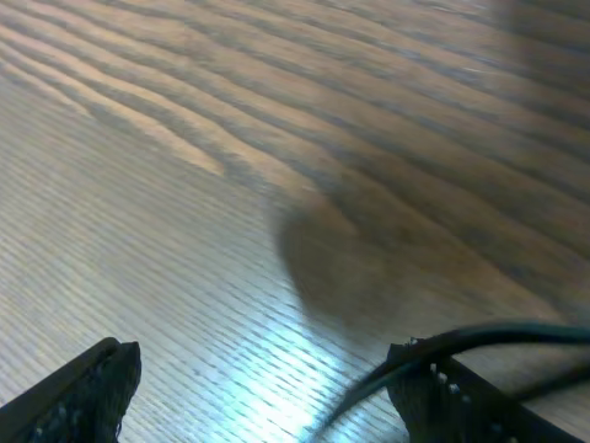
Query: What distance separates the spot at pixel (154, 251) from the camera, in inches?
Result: Looking through the camera, the spot at pixel (154, 251) is about 6.8 inches away.
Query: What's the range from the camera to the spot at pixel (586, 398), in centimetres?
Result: From the viewpoint of this photo, the spot at pixel (586, 398) is 12.9 centimetres away.
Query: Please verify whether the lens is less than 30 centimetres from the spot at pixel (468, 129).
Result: Yes.
